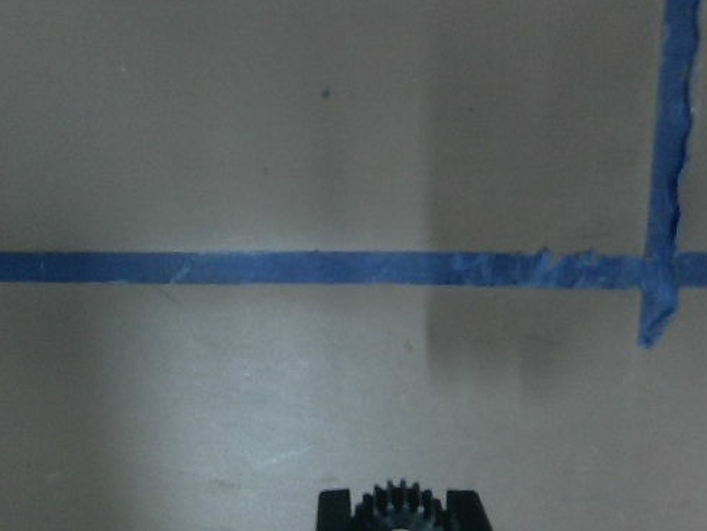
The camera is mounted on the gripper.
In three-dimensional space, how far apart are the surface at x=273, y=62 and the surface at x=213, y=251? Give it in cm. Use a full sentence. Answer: The actual distance between the surface at x=273, y=62 and the surface at x=213, y=251 is close to 5.8 cm.
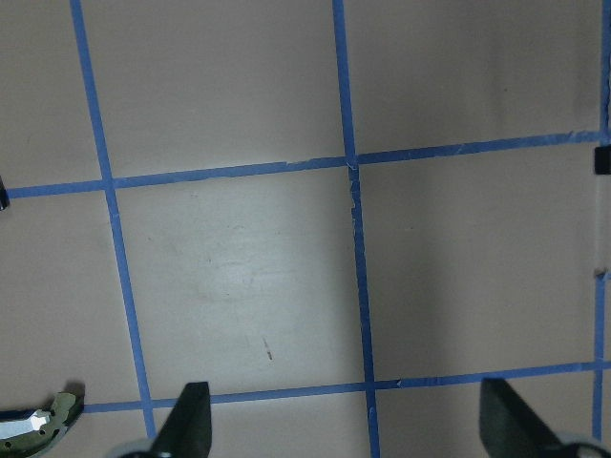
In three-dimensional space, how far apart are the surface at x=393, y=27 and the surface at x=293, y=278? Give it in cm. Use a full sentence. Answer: The actual distance between the surface at x=393, y=27 and the surface at x=293, y=278 is close to 25.6 cm.
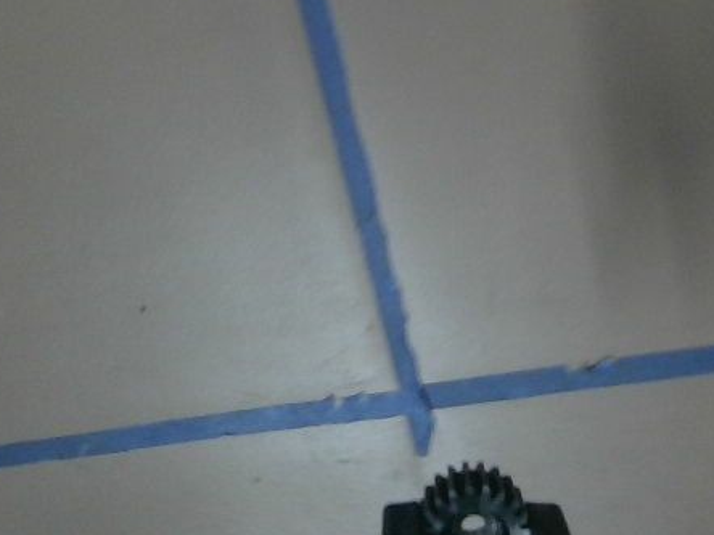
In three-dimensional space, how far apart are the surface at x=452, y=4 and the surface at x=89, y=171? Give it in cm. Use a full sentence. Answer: The actual distance between the surface at x=452, y=4 and the surface at x=89, y=171 is close to 13.8 cm.
